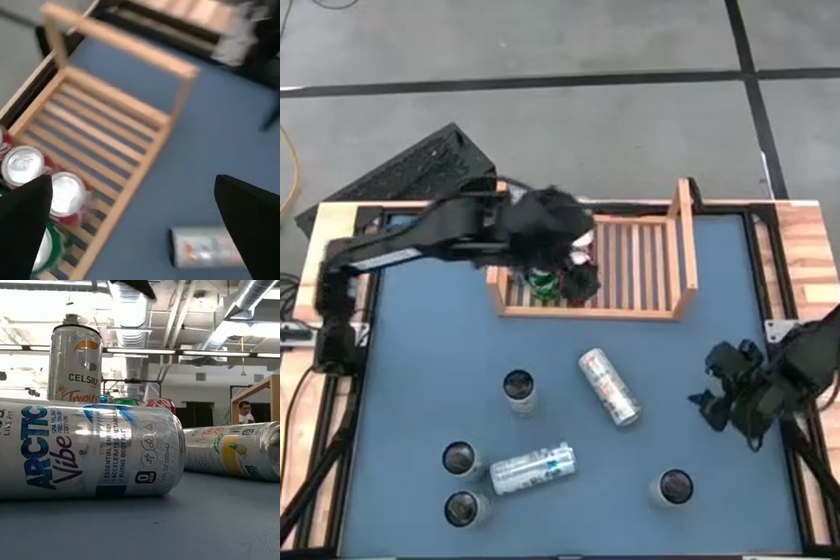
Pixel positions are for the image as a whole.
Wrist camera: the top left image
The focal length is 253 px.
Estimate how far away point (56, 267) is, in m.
0.382
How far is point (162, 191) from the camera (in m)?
0.433
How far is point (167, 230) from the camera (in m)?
0.407
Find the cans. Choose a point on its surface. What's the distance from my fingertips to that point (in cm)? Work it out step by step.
Where the fingertips would meet: pixel (133, 186), depth ≈ 11.0 cm
Cans: pixel (7, 168), depth ≈ 32.3 cm
Ahead = object depth − fingertip depth = 32.3 − 11.0 = 21.3 cm
Right of the fingertips ≈ -14.2 cm
Down from the fingertips ≈ 1.4 cm
Straight-line distance = √(ahead² + right² + down²) = √(21.3² + (-14.2)² + 1.4²) = 25.6 cm
